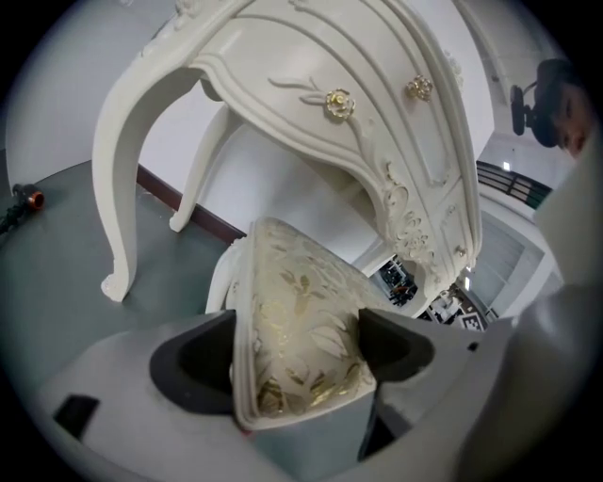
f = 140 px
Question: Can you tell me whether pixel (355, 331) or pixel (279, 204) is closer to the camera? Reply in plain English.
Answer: Pretty sure it's pixel (355, 331).

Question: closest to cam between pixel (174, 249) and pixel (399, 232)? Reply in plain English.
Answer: pixel (399, 232)

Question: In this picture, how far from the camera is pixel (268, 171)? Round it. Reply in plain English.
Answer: Its depth is about 54 cm.

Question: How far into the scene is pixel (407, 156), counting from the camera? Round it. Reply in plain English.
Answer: Maybe 14 cm.

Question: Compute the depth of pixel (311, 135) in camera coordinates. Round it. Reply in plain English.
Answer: Looks like 11 cm.

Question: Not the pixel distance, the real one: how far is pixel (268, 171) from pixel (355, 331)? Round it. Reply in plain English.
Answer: approx 59 cm

